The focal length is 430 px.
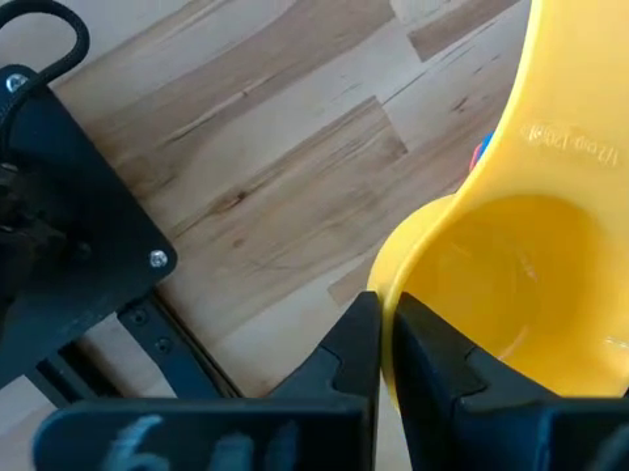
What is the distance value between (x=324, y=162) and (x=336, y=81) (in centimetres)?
5.2

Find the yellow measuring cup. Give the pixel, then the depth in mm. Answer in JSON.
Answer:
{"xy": [543, 276], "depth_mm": 118}

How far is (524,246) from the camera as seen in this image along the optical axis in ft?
0.382

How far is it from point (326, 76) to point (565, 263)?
0.199 m

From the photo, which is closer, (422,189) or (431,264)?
(431,264)

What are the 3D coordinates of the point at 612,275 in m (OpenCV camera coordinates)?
(0.078, 0.010, 0.104)

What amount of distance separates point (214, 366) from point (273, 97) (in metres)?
0.171

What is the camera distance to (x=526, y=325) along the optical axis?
124mm

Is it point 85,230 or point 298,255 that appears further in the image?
point 298,255

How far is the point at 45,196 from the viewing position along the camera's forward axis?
21.6 cm

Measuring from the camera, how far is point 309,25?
262 mm

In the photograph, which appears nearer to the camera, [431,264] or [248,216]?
[431,264]

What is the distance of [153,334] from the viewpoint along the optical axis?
0.240 metres

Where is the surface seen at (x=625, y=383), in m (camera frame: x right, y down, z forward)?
(0.082, 0.039, 0.104)

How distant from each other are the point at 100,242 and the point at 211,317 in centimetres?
7.8

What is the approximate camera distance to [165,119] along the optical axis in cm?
25.3

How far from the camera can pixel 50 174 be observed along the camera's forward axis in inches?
8.76

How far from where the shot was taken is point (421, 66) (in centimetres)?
27.7
